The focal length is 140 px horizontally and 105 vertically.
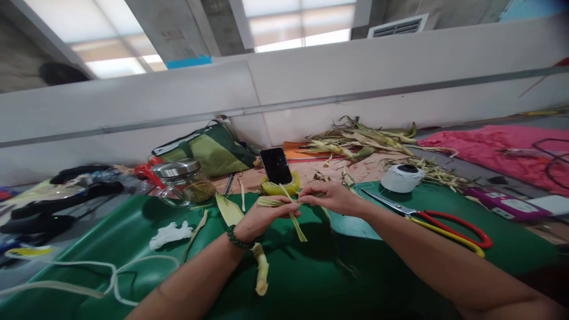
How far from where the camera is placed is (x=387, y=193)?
1.276ft

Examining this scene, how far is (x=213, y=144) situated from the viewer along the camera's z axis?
0.47 m

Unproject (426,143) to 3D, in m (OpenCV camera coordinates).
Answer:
(0.605, -0.101, 0.578)

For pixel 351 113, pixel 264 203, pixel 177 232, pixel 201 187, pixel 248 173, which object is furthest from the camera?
pixel 351 113

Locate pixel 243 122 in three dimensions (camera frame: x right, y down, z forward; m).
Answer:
(-0.176, -0.238, 0.632)

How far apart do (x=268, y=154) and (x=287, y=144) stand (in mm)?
347

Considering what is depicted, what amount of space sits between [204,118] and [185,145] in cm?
24.3

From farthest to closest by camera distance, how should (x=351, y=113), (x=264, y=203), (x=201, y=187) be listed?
(x=351, y=113), (x=201, y=187), (x=264, y=203)

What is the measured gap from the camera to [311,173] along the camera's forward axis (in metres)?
0.50

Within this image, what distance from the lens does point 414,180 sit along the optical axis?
1.142 feet

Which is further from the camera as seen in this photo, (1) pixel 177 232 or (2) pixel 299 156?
(2) pixel 299 156

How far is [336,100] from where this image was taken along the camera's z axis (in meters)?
0.58

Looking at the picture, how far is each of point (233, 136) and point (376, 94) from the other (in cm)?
68.1

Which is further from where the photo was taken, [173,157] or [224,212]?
[173,157]

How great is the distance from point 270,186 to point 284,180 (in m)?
0.05

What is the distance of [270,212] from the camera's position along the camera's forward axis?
0.809ft

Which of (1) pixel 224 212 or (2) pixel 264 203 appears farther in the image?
(1) pixel 224 212

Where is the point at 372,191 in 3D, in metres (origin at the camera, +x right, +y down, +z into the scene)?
(0.262, 0.112, 0.400)

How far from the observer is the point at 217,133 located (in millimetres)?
504

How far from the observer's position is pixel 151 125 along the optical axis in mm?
579

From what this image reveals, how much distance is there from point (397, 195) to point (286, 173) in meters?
0.31

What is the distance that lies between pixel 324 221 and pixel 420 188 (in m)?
0.31

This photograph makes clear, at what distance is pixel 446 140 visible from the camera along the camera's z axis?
1.761 feet
